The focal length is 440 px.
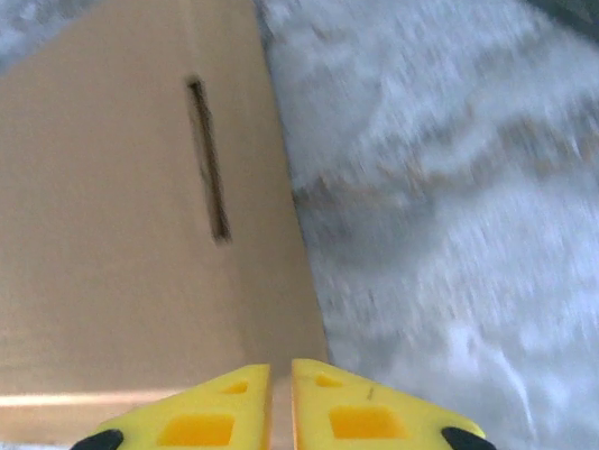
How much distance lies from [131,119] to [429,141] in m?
0.113

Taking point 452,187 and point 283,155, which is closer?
point 452,187

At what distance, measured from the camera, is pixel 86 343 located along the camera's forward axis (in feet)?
0.580

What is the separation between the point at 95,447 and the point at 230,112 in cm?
12.1

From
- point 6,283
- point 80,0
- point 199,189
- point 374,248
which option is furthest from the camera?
point 80,0

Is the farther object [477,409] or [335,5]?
[335,5]

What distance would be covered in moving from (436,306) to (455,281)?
1.2 centimetres

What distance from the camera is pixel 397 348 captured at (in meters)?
0.175

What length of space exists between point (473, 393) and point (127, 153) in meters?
0.157

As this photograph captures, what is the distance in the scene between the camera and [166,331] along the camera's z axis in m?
0.153

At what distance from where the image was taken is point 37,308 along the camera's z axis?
193mm

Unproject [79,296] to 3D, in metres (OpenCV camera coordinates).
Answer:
(-0.092, 0.030, 0.178)

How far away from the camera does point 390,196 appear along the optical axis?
17.6 centimetres

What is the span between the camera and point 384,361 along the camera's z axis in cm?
17.8

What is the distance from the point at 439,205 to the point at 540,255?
0.037 m

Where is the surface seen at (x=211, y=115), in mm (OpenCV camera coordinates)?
(-30, -38, 148)

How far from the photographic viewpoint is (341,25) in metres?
0.184

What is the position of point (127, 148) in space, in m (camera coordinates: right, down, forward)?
(-0.066, -0.029, 0.164)

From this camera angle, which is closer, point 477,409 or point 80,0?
point 477,409

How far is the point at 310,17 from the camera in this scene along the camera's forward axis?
0.626 ft

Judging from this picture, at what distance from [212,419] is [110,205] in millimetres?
121

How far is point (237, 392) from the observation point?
7.8cm

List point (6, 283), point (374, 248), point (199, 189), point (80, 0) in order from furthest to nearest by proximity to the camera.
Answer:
point (80, 0)
point (6, 283)
point (374, 248)
point (199, 189)
